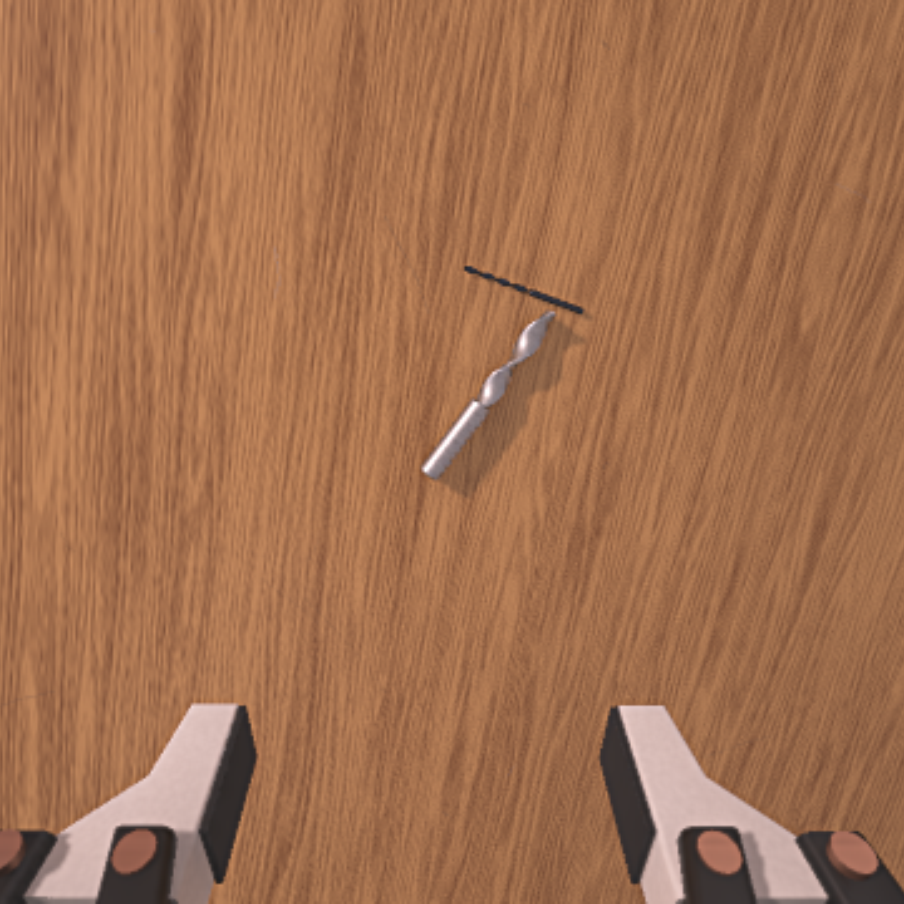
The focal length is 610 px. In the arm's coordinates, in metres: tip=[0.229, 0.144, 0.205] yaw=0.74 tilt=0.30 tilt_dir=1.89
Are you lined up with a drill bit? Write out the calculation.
Drill bit: at (485, 400)
Going straight down, the gripper lands at: (375, 437)
Offset right in the image ≈ 0.052 m
Offset up in the image ≈ 0.019 m
Image right, in the arm's axes = (cos(yaw), sin(yaw)) = (cos(0.74), sin(0.74)) = (0.738, 0.674)
Image up, in the arm's axes = (-sin(yaw), cos(yaw)) = (-0.674, 0.738)
Move = offset right × image right + offset up × image up = 0.052 × (0.738, 0.674) + 0.019 × (-0.674, 0.738) = (0.026, 0.049) m
Goal = tip + move = (0.229, 0.144) + (0.026, 0.049) = (0.255, 0.193) m
Distance to move = √(0.026² + 0.049²) = 0.055 m
Lined up (within 0.02 m)? 0.055 ≥ 0.02, so no
